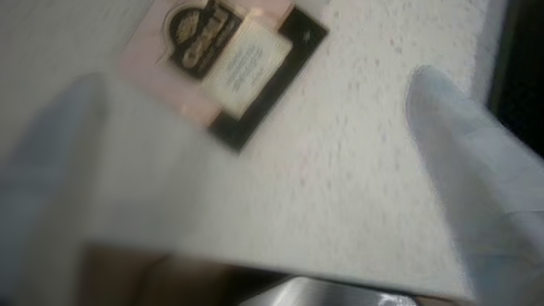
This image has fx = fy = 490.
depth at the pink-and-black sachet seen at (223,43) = 278 millimeters
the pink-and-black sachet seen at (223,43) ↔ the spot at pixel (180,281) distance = 1144 millimeters
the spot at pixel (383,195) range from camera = 317 millimeters
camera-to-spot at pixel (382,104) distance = 301 millimeters
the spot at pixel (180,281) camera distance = 1324 millimeters
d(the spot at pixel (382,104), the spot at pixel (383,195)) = 58 millimeters
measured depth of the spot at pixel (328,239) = 323 millimeters
